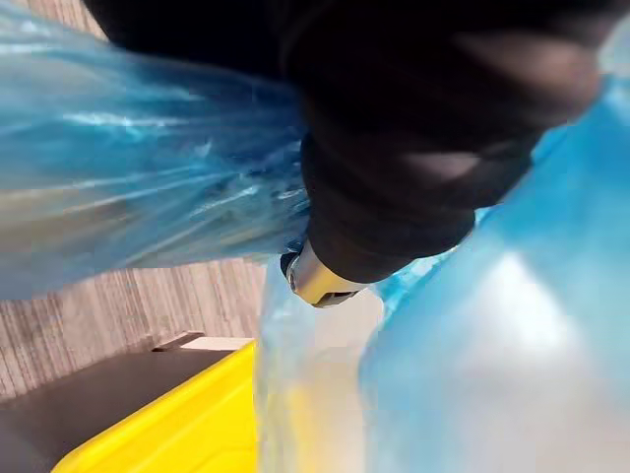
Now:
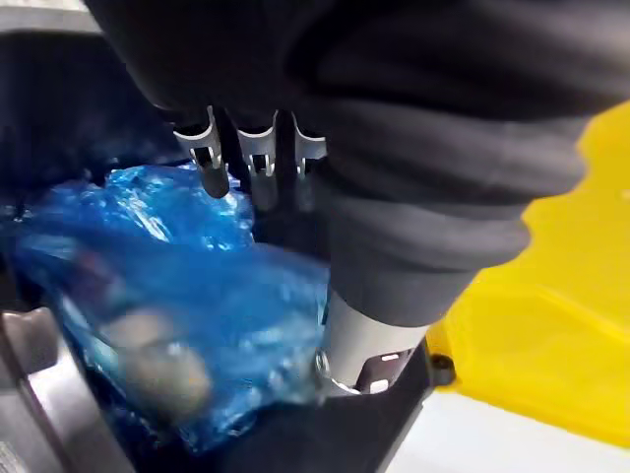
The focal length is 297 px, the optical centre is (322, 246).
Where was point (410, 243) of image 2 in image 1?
moved
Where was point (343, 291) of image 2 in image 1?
on the gripper
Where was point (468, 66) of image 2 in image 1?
on the gripper
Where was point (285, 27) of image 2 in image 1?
on the gripper
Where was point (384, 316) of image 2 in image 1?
on the gripper
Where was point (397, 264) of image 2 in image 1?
on the gripper
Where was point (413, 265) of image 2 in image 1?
on the gripper
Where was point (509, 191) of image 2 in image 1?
on the gripper
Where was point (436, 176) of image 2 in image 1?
on the gripper
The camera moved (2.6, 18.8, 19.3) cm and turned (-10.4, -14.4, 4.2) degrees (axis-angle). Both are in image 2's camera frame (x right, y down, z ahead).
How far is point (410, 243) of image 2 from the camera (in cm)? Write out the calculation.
In image 1: it moved, so can't triangulate
Depth by eye ≈ 7.1 cm
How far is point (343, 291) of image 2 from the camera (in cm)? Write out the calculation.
In image 1: it moves with the camera, so can't triangulate
Depth by eye ≈ 9.8 cm
